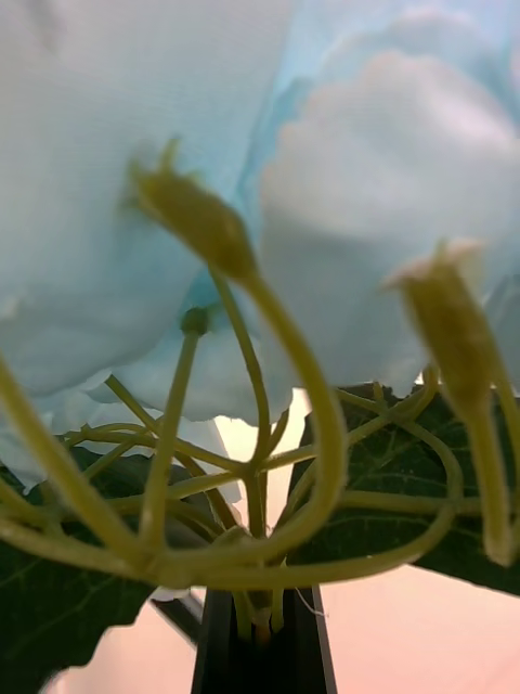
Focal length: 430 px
Q: Do you think the spot at pixel (349,640) or the spot at pixel (152,628) is closer to the camera?
A: the spot at pixel (152,628) B: the spot at pixel (349,640)
A: B
Q: In three-dimensional space, how far apart are the spot at pixel (437,590) and the spot at pixel (152,628)?
A: 11 inches B: 6 inches
A: A
Q: camera distance: the spot at pixel (493,625) less than the spot at pixel (158,634)?
A: Yes B: No
A: A
Q: If I'm looking through this camera, how far away is the spot at pixel (465,638)?
A: 11 inches B: 24 inches
A: A
